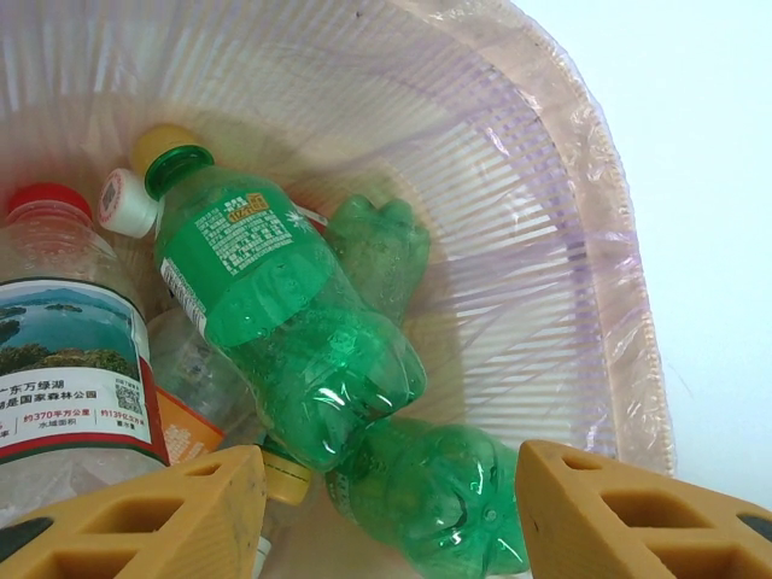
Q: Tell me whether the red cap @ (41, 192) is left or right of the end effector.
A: Left
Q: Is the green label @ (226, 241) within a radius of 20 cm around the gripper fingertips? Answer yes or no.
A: Yes
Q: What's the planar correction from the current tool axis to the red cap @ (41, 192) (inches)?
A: Left 6.2 in / up 0.8 in
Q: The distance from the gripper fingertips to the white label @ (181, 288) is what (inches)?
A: About 4.7 in
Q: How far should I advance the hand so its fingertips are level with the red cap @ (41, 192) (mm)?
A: About 140 mm
